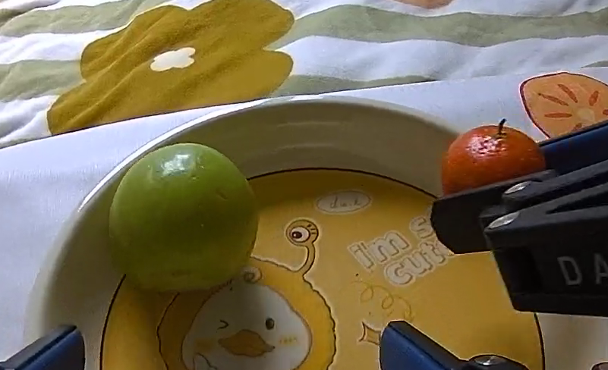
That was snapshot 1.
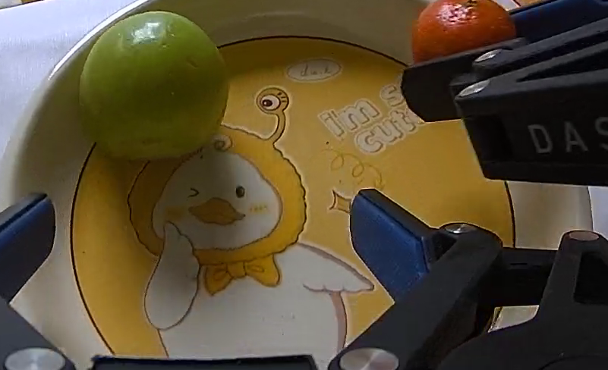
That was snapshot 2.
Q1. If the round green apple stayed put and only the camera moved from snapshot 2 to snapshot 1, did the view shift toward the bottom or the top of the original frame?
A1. The top.

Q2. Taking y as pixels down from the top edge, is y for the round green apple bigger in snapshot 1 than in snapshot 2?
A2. Yes.

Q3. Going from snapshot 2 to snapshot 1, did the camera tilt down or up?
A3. Up.

